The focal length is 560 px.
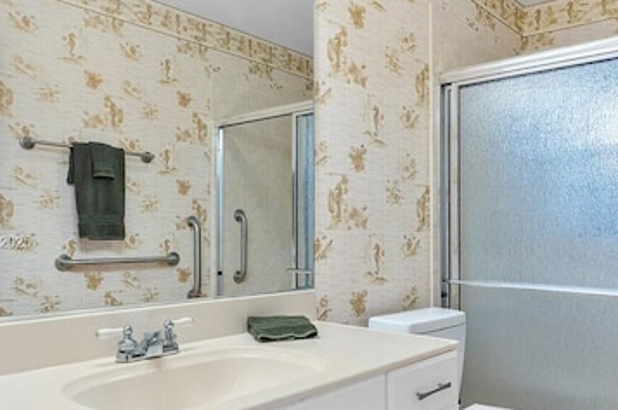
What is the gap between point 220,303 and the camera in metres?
1.57

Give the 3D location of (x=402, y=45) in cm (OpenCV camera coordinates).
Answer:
(37, -61, 218)

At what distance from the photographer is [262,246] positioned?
1.71 metres

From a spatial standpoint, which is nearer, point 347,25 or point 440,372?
point 440,372

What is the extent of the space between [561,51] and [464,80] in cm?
41

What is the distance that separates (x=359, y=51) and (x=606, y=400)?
4.91ft

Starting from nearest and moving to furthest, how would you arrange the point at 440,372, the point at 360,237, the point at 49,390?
the point at 49,390 < the point at 440,372 < the point at 360,237

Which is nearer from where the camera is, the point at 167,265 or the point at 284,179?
the point at 167,265

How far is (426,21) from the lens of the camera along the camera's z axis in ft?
7.60

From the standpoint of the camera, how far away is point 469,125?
227cm

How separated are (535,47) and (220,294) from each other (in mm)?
2282

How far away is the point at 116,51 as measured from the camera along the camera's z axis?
142 centimetres

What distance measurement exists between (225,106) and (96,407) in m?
0.85

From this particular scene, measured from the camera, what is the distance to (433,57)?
2.34 m

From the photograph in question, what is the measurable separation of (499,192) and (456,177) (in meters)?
0.22

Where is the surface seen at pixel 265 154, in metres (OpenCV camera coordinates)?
(-0.12, -0.15, 1.74)

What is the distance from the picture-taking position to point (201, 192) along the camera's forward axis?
1.56 m

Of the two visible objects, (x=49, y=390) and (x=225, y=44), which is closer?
(x=49, y=390)

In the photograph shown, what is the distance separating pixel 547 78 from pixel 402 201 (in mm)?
701

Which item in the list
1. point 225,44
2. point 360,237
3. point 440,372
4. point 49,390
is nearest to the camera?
point 49,390

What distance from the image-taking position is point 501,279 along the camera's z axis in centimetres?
213

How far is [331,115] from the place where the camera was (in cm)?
186

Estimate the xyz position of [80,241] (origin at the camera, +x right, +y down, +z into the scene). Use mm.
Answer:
(-511, 86, 1334)
